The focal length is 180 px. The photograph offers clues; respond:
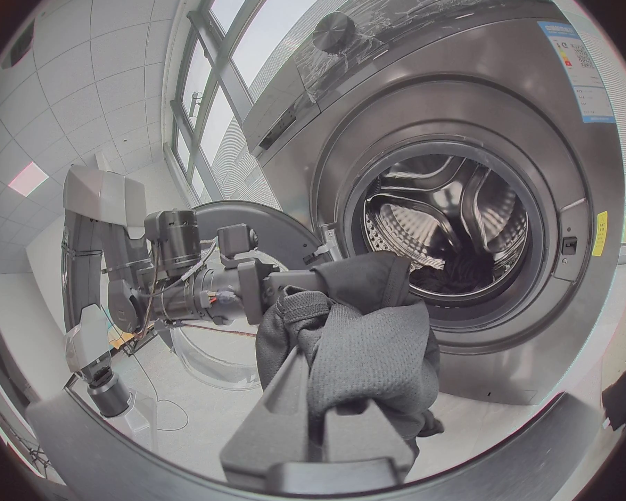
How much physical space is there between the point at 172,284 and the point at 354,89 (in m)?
0.310

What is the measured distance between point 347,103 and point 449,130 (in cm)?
12.9

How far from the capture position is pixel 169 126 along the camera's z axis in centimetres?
227.0

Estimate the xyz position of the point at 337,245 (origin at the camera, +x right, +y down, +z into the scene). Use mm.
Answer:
(50, -11, 361)

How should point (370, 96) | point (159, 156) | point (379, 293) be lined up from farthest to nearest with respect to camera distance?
point (159, 156) → point (370, 96) → point (379, 293)

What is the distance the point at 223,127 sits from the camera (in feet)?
4.834

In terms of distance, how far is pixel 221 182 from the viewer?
2.108 meters

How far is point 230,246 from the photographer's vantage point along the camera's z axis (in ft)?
0.562

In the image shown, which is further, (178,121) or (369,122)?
(178,121)

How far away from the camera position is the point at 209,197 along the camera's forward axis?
242.6 centimetres

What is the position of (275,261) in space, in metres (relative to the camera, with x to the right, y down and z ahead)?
(-0.071, 0.020, 0.334)

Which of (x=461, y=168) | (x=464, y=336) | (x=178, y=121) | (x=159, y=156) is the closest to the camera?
(x=464, y=336)

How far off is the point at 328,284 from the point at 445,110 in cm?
22.0

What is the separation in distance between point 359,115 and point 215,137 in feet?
7.113

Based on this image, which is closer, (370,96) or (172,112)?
(370,96)

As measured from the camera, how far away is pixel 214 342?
0.358 m

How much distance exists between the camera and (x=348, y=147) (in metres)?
0.235

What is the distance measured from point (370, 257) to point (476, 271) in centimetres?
41.0

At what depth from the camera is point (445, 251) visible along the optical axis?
47.8 cm

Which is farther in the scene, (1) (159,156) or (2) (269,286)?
(1) (159,156)

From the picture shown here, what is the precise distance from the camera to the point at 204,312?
155 mm

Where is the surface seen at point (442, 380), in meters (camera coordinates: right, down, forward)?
(0.327, 0.328, 0.332)

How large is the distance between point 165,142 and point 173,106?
118.8 cm
